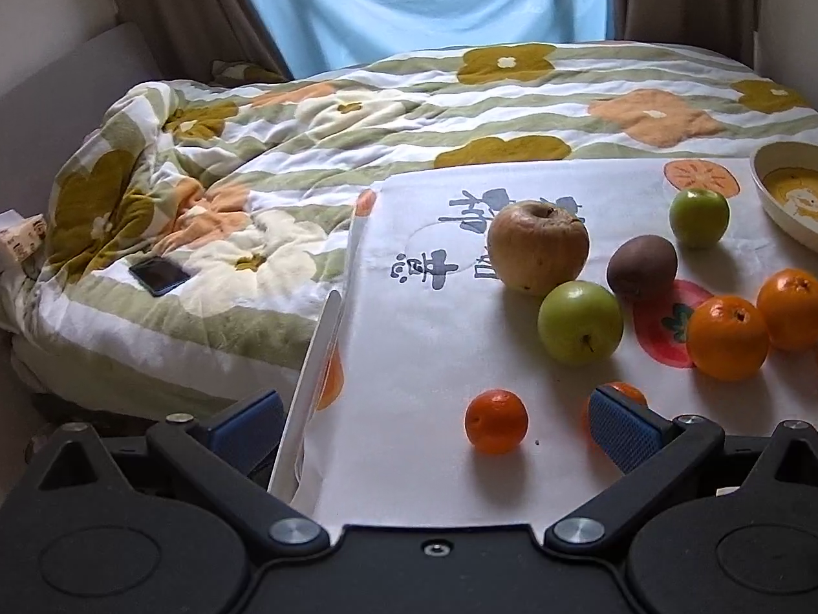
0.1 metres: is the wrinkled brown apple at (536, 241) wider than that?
No
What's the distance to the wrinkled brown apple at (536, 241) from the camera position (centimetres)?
The wrinkled brown apple at (536, 241) sits 31.6 centimetres from the camera.
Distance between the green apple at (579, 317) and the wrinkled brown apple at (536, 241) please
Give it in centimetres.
The distance of the green apple at (579, 317) from the wrinkled brown apple at (536, 241) is about 6.2 centimetres.
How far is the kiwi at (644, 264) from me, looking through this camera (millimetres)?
The kiwi at (644, 264) lies at roughly 323 millimetres from the camera.
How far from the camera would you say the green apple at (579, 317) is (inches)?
Along the camera's viewing axis, the green apple at (579, 317) is 11.2 inches out.
